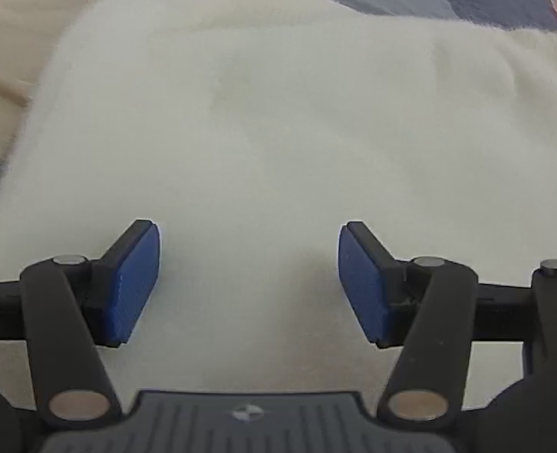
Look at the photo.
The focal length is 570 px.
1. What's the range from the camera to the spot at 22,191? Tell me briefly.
Maybe 0.174 m.
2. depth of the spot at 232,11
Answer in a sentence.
The camera is 0.327 m from the spot at 232,11.
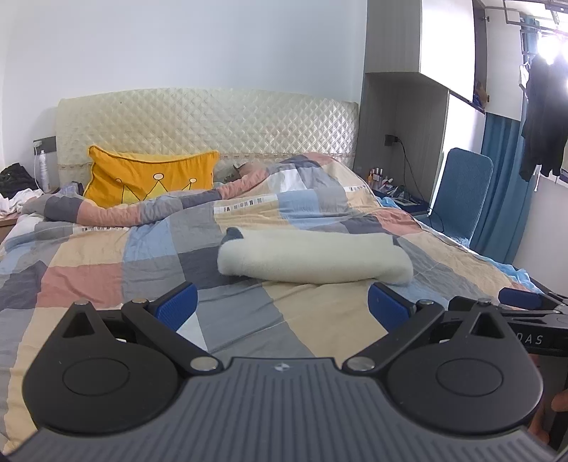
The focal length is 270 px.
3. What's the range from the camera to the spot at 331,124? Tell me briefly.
Maybe 1.585 m.
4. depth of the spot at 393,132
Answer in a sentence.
The camera is 1.855 m from the spot at 393,132.
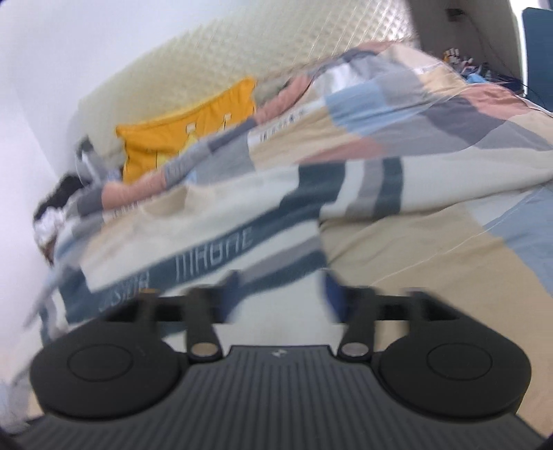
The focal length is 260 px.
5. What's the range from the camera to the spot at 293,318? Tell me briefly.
Maybe 0.230 m.
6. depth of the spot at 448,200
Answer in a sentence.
The camera is 0.299 m from the spot at 448,200.
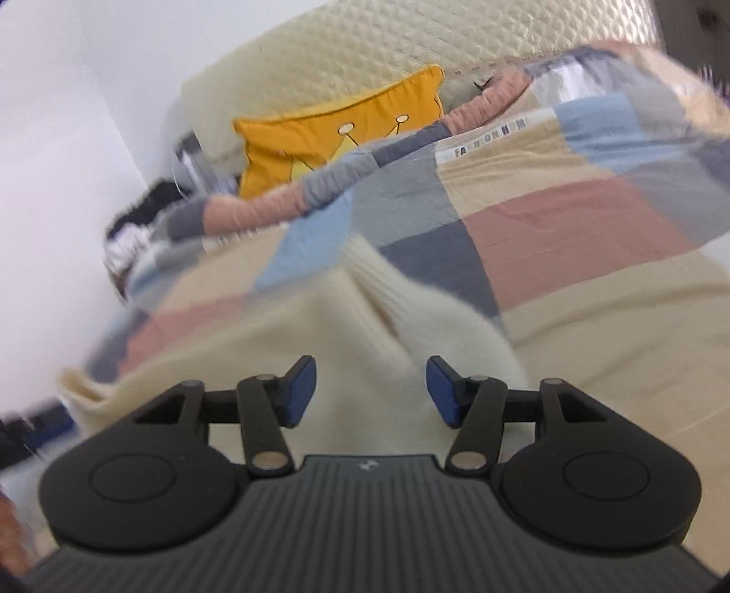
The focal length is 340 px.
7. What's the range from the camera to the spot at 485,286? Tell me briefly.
Maybe 0.319 m.
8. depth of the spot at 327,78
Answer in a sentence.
The camera is 0.936 m from the spot at 327,78.
